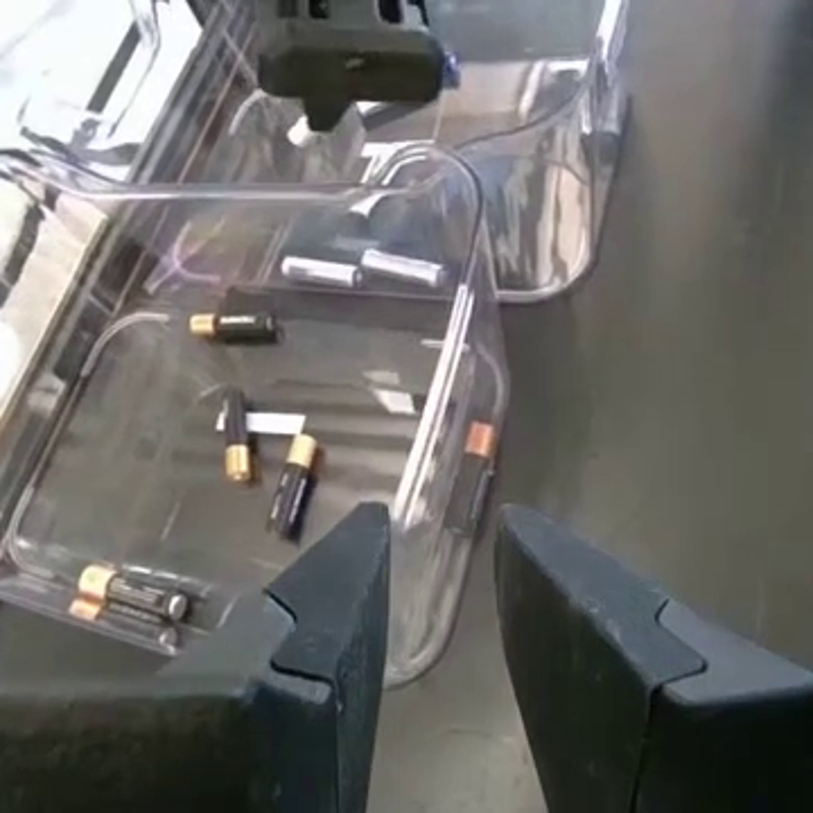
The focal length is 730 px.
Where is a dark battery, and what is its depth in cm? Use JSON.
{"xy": [238, 328], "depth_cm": 35.4}
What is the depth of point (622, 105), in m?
0.35
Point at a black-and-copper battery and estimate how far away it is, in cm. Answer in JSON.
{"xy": [296, 477], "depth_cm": 30.9}
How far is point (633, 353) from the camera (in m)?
0.29
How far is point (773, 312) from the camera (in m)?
0.28
